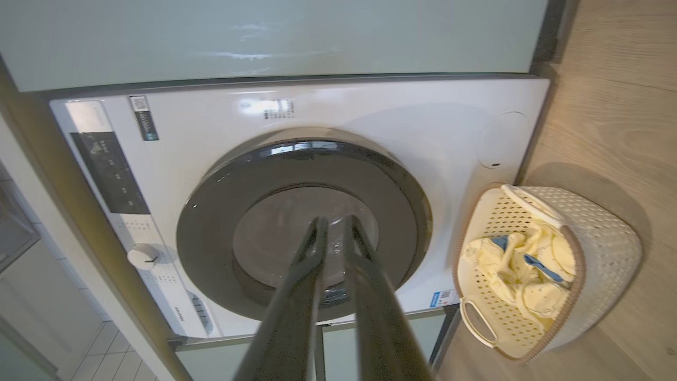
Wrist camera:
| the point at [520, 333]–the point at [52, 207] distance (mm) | 814 |
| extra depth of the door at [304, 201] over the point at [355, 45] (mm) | 117 |
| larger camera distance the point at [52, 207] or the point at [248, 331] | point at [248, 331] |
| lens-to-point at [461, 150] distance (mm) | 472 |
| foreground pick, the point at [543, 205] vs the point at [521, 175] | point at [543, 205] |
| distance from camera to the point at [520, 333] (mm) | 461 |
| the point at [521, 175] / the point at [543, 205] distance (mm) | 199 |
